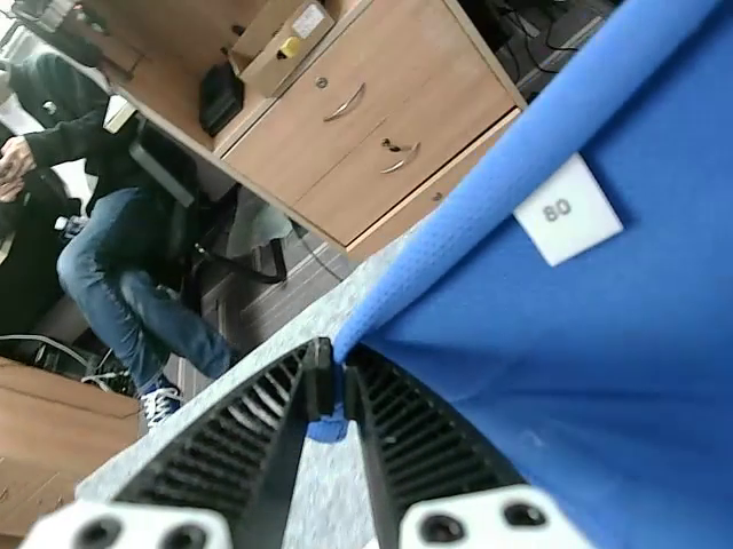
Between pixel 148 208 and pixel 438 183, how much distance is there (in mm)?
901

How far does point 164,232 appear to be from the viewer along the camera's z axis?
5.487 feet

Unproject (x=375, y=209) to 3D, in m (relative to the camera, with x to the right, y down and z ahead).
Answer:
(0.059, -0.150, 1.343)

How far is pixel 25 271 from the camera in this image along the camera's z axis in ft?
6.10

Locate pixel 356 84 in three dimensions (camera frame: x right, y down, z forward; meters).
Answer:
(0.010, -0.386, 1.094)

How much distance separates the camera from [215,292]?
2.11 meters

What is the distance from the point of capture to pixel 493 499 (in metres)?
0.08

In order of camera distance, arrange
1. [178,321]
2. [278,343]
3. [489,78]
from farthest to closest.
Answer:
[178,321] > [489,78] > [278,343]

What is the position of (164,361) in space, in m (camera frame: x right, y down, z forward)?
(-0.565, 0.283, 1.571)

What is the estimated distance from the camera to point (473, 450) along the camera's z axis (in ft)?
0.30

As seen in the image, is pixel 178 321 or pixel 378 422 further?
pixel 178 321

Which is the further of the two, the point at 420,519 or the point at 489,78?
the point at 489,78

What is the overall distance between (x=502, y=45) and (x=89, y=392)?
188.3cm

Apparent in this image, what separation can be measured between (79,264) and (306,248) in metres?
0.68

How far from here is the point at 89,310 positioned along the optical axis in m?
1.44

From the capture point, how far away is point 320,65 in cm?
105.4

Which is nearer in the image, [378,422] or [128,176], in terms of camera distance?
[378,422]

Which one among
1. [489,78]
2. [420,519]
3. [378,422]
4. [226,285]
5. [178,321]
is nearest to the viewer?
[420,519]

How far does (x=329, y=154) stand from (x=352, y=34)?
0.27 m

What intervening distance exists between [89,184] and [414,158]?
1.01 metres

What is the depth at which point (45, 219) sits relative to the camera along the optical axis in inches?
69.45

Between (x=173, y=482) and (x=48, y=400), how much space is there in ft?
6.93

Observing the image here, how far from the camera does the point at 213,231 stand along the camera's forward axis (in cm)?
215.7
